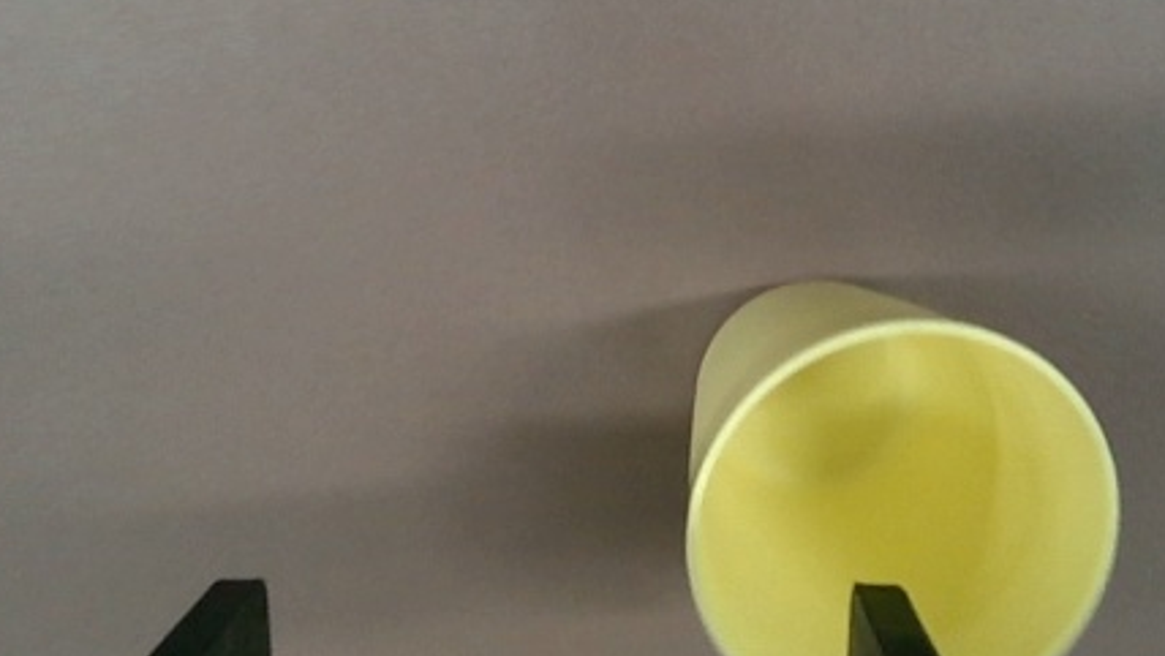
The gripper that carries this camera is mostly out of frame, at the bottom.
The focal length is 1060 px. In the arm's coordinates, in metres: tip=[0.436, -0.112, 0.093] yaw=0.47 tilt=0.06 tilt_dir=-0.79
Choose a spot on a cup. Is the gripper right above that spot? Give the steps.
Cup: pixel (902, 491)
Spot straight below the gripper: (575, 442)
Error right in the image ≈ 0.078 m
Error up in the image ≈ -0.008 m
Image right, in the arm's axes = (cos(yaw), sin(yaw)) = (cos(0.47), sin(0.47)) = (0.892, 0.453)
Image up, in the arm's axes = (-sin(yaw), cos(yaw)) = (-0.453, 0.892)
Move = error right · image right + error up · image up = 0.078 · (0.892, 0.453) + (-0.008) · (-0.453, 0.892) = (0.073, 0.028) m
Target = tip + move = (0.436, -0.112) + (0.073, 0.028) = (0.509, -0.084) m
Distance to move = √(0.073² + 0.028²) = 0.078 m
Lined up (within 0.02 m)? 0.078 ≥ 0.02, so no
